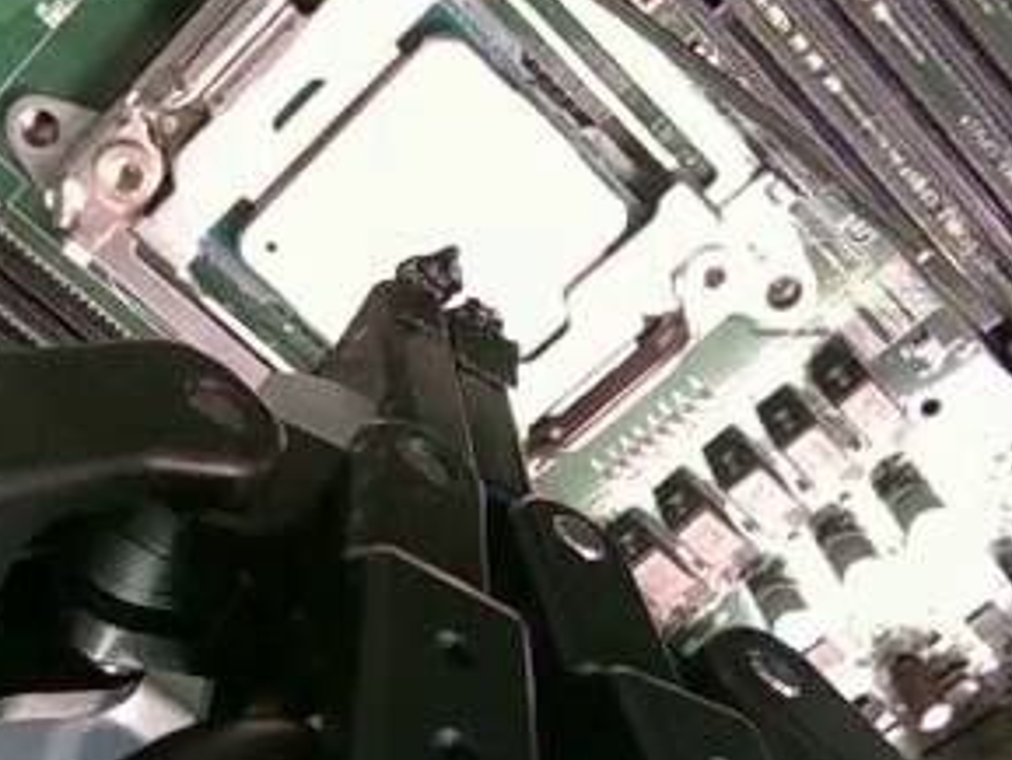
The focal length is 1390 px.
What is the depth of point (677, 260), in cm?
19.2
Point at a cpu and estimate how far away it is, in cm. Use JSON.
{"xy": [418, 173], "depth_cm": 18.6}
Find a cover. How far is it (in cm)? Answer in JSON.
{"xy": [243, 26], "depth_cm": 17.8}
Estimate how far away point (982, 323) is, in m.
0.202
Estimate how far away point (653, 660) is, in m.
0.108
